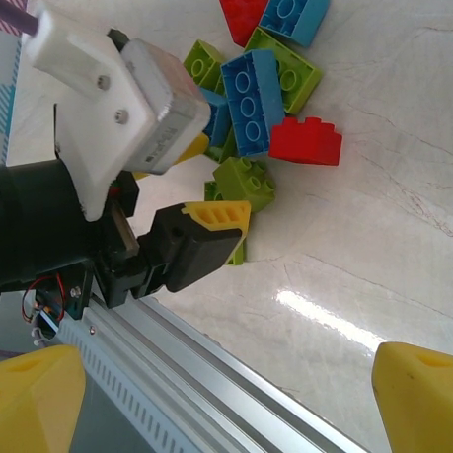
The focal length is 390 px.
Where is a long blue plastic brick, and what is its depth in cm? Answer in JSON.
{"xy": [250, 77], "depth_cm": 24.4}
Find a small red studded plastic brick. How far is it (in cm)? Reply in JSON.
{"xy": [309, 142], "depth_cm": 21.9}
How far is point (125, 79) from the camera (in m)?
0.14
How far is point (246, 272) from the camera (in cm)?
28.7
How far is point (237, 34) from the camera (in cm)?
27.8
